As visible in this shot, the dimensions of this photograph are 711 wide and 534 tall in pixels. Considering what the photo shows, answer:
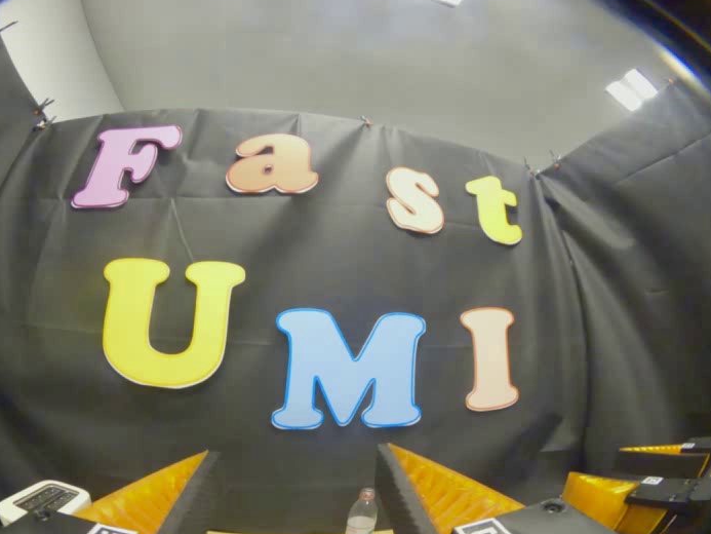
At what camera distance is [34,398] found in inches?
17.84

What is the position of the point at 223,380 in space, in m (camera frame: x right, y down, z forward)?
(-0.288, 0.284, 0.640)

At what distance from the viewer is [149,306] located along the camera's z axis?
63.1cm

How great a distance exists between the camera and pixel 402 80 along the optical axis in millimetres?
2059

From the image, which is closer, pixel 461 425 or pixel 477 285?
pixel 461 425

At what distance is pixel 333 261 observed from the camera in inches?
31.69

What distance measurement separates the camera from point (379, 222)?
0.882 metres

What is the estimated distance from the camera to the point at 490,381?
79.4 centimetres

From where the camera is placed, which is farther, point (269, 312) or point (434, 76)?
point (434, 76)

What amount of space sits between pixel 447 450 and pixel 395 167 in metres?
0.932

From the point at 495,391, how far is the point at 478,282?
1.130 ft

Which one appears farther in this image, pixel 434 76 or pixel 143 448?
pixel 434 76

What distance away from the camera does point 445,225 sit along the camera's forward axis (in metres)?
0.944

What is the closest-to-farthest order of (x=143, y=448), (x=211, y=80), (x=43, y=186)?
(x=143, y=448)
(x=43, y=186)
(x=211, y=80)

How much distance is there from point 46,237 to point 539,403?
1.533m

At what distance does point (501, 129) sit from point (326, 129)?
2012 mm

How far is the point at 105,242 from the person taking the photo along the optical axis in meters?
0.653

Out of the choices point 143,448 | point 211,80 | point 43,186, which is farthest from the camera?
point 211,80

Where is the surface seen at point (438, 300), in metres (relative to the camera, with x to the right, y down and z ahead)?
(0.221, 0.094, 0.842)

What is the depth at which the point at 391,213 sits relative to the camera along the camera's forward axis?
0.906m

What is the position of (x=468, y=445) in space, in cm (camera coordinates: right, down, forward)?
(33.1, 51.7, 72.3)

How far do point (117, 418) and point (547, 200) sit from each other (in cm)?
157.4

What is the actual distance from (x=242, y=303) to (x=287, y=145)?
57.2cm
